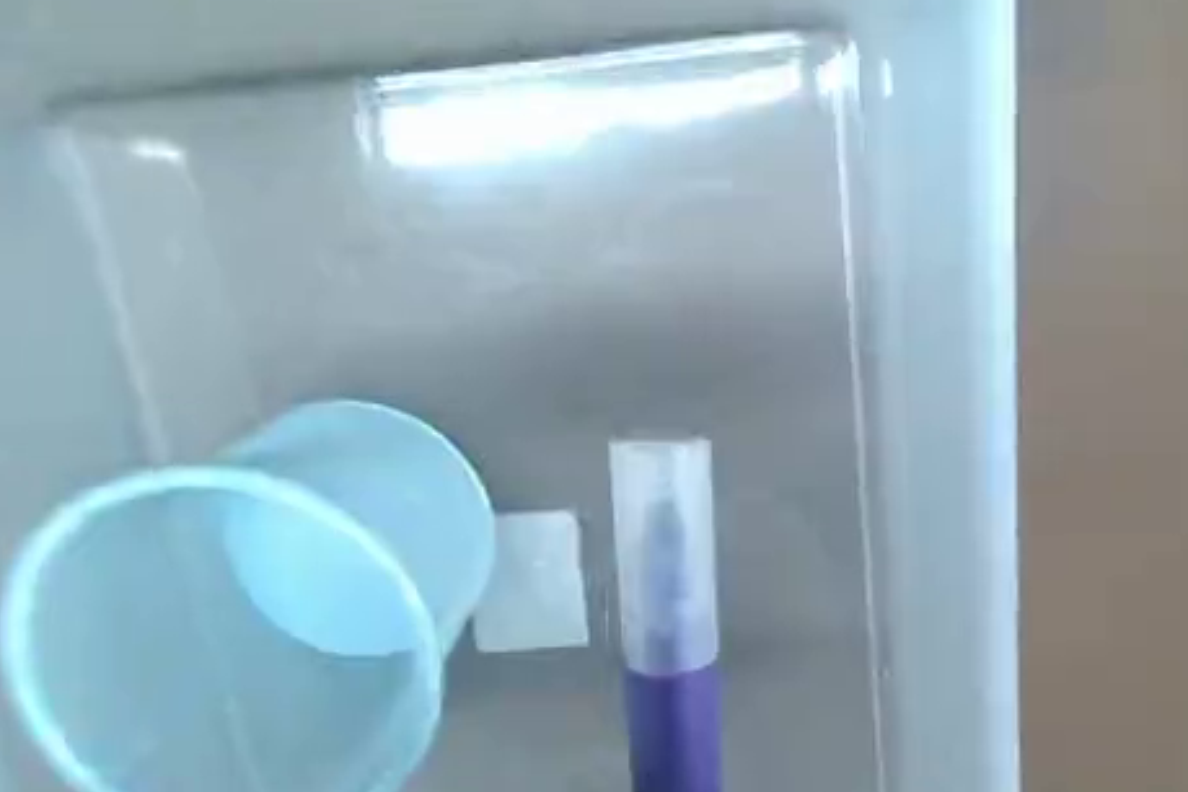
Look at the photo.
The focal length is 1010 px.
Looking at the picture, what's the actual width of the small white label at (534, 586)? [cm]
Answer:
2.9 cm wide.
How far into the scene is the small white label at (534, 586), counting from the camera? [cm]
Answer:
About 31.3 cm.
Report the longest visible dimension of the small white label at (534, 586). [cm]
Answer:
4.5 cm end to end.
